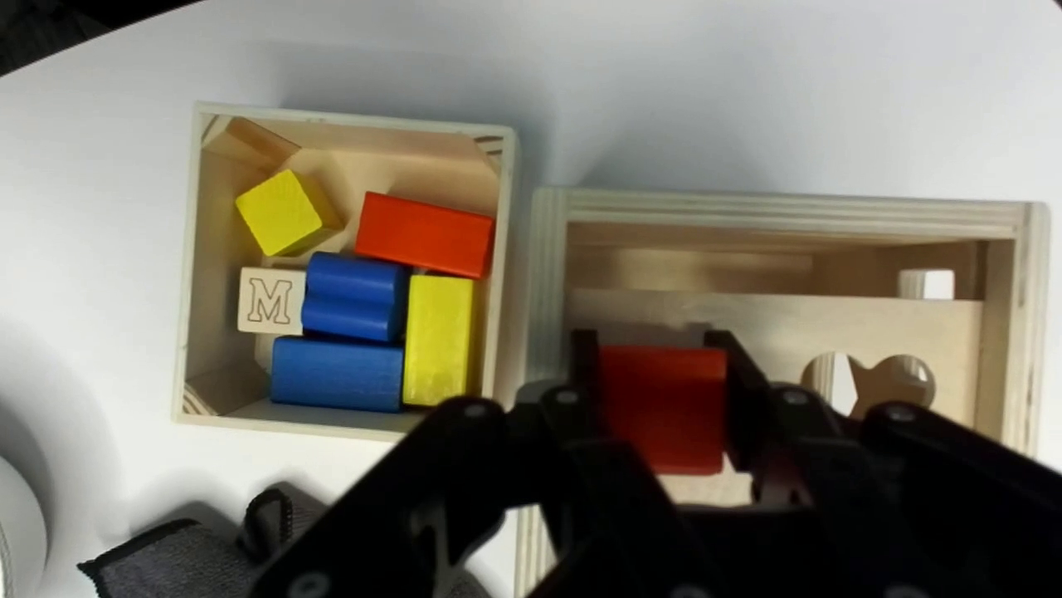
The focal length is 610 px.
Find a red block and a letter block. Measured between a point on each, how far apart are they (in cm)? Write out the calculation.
Red block: at (425, 234), depth ~ 27.8 cm
Letter block: at (271, 301), depth ~ 28.2 cm
Difference in the image plane ~ 7.8 cm
Depth difference = 28.2 - 27.8 = 0.4 cm
Total distance = sqrt(difference in the image plane**2 + depth difference**2) = sqrt(7.8**2 + 0.4**2) = 7.8 cm
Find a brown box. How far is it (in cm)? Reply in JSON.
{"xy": [348, 121], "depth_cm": 24.9}
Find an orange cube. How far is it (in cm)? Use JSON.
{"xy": [663, 411], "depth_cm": 14.3}
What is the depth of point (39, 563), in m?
0.30
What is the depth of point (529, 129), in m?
0.31
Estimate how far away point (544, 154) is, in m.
0.31
